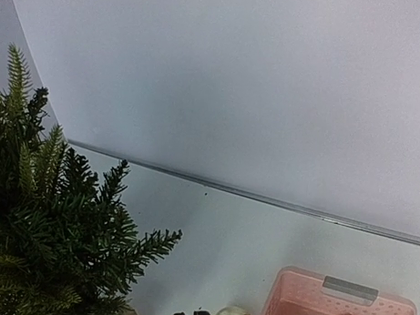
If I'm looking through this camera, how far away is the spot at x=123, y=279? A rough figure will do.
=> 0.24 m, roughly.
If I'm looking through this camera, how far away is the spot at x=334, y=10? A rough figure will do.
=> 0.36 m, roughly.
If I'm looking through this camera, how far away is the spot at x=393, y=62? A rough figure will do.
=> 0.36 m, roughly.
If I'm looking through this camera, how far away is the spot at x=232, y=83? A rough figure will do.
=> 0.51 m, roughly.
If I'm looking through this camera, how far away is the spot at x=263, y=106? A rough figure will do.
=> 0.51 m, roughly.
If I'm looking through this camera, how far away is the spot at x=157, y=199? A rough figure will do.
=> 0.65 m, roughly.
